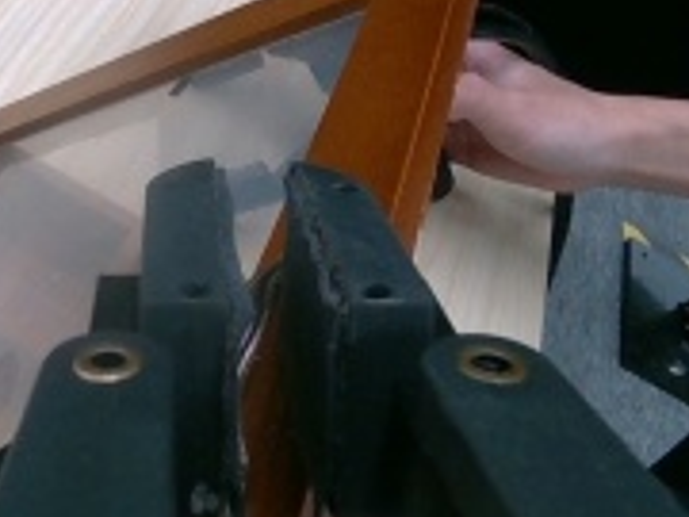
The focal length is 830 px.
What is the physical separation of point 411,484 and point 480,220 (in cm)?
41.6

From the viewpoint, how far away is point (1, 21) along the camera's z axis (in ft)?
1.31

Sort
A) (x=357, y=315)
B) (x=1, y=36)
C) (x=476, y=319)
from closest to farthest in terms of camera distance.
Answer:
(x=357, y=315) < (x=1, y=36) < (x=476, y=319)

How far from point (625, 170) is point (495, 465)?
0.38m

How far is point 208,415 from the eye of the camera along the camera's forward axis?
0.267ft

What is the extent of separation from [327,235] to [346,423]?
0.02 meters

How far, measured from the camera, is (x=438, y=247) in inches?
18.25

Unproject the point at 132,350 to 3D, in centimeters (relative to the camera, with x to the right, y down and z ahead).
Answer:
(-1.9, 0.8, 7.2)

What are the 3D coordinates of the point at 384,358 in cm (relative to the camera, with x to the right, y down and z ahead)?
(0.3, 0.9, 8.0)

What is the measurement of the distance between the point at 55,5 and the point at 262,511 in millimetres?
397

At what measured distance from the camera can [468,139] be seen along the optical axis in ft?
1.39

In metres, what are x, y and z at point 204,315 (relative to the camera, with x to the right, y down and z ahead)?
(-0.013, 0.005, 0.079)

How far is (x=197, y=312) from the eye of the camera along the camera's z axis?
78mm

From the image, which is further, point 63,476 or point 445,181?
point 445,181

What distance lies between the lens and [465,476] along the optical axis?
6.9 cm

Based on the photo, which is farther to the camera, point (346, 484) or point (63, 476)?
point (346, 484)

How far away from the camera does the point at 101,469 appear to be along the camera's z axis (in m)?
0.06

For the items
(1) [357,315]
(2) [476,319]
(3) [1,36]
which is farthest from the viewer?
(2) [476,319]

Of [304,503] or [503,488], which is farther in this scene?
[304,503]

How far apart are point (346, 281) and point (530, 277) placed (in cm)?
41.4

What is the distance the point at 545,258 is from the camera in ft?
1.64

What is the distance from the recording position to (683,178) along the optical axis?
1.404ft
